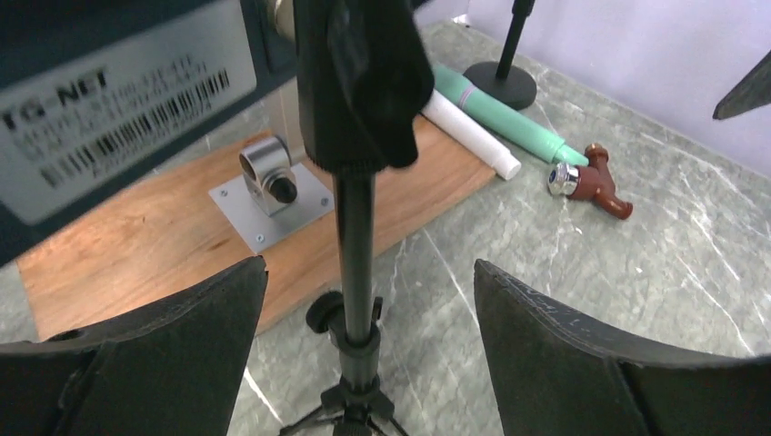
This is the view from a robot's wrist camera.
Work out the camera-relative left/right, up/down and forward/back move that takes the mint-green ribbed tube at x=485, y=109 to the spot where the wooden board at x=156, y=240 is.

34.5 centimetres left, then 16.0 centimetres down, then 13.0 centimetres back

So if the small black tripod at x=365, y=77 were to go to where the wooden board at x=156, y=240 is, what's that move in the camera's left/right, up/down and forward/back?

21.3 centimetres left, then 4.0 centimetres down, then 31.2 centimetres forward

